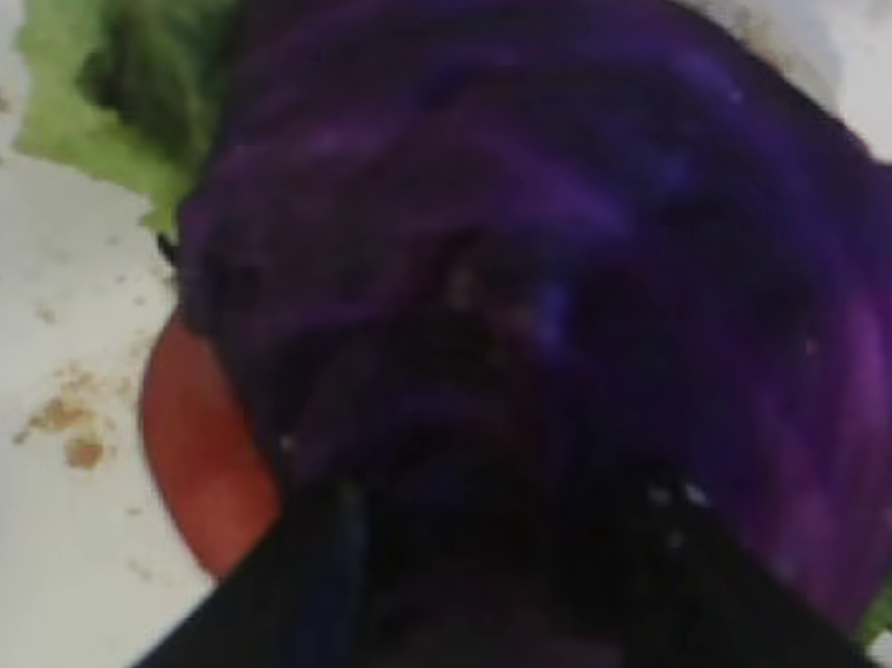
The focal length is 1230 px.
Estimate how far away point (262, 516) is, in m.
0.140
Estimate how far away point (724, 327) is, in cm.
11.3
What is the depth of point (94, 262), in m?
0.167
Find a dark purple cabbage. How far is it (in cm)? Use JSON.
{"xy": [526, 252], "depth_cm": 10.9}
